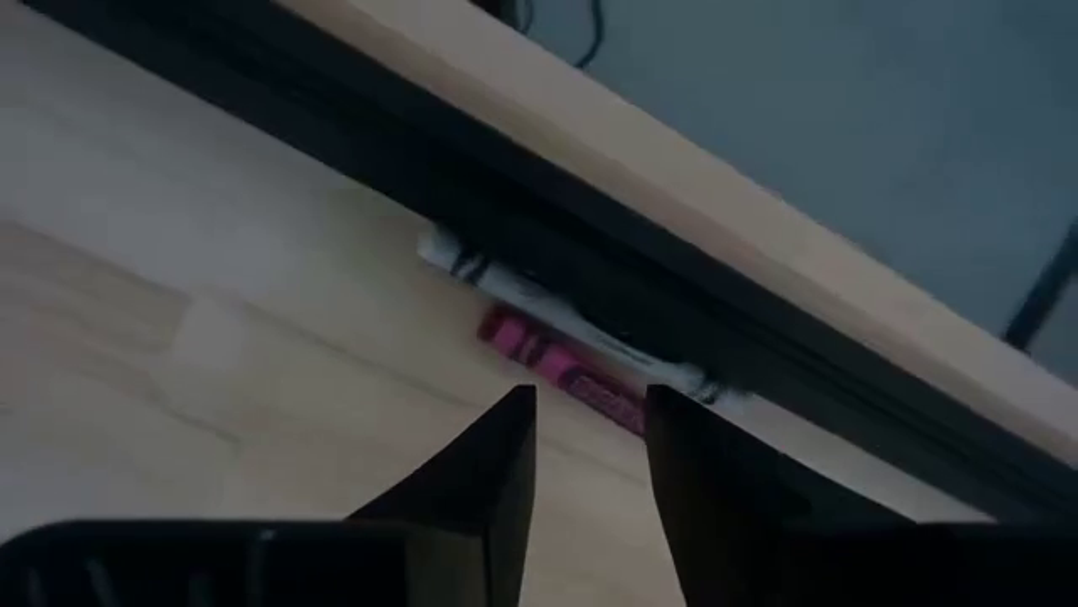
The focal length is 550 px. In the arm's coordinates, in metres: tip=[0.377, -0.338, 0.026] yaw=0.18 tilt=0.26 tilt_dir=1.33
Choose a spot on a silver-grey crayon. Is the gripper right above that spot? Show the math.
Silver-grey crayon: pixel (556, 312)
Where the gripper would land: (582, 376)
Gap right in the picture ≈ -0.006 m
Gap up in the picture ≈ 0.015 m
Picture right, in the arm's axes = (cos(yaw), sin(yaw)) = (cos(0.18), sin(0.18)) = (0.984, 0.179)
Picture up, in the arm's axes = (-sin(yaw), cos(yaw)) = (-0.179, 0.984)
Move = gap right × picture right + gap up × picture up = -0.006 × (0.984, 0.179) + 0.015 × (-0.179, 0.984) = (-0.009, 0.014) m
Target = tip + move = (0.377, -0.338) + (-0.009, 0.014) = (0.368, -0.324) m
Length of the move = √((-0.009)² + 0.014²) = 0.017 m
Lined up (within 0.02 m)? 0.017 < 0.02, so yes
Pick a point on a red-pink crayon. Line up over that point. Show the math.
Red-pink crayon: pixel (565, 365)
Where the gripper would land: (582, 376)
Gap right in the picture ≈ -0.004 m
Gap up in the picture ≈ 0.003 m
Picture right, in the arm's axes = (cos(yaw), sin(yaw)) = (cos(0.18), sin(0.18)) = (0.984, 0.179)
Picture up, in the arm's axes = (-sin(yaw), cos(yaw)) = (-0.179, 0.984)
Move = gap right × picture right + gap up × picture up = -0.004 × (0.984, 0.179) + 0.003 × (-0.179, 0.984) = (-0.004, 0.002) m
Target = tip + move = (0.377, -0.338) + (-0.004, 0.002) = (0.373, -0.336) m
Length of the move = √((-0.004)² + 0.002²) = 0.004 m
Lined up to begin with (within 0.02 m)? 0.004 < 0.02, so yes
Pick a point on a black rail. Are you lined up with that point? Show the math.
Black rail: pixel (504, 186)
Where the gripper would land: (582, 376)
Gap right in the picture ≈ -0.018 m
Gap up in the picture ≈ 0.042 m
Picture right, in the arm's axes = (cos(yaw), sin(yaw)) = (cos(0.18), sin(0.18)) = (0.984, 0.179)
Picture up, in the arm's axes = (-sin(yaw), cos(yaw)) = (-0.179, 0.984)
Move = gap right × picture right + gap up × picture up = -0.018 × (0.984, 0.179) + 0.042 × (-0.179, 0.984) = (-0.025, 0.038) m
Target = tip + move = (0.377, -0.338) + (-0.025, 0.038) = (0.352, -0.300) m
Length of the move = √((-0.025)² + 0.038²) = 0.045 m
Lined up (within 0.02 m)? 0.045 ≥ 0.02, so no
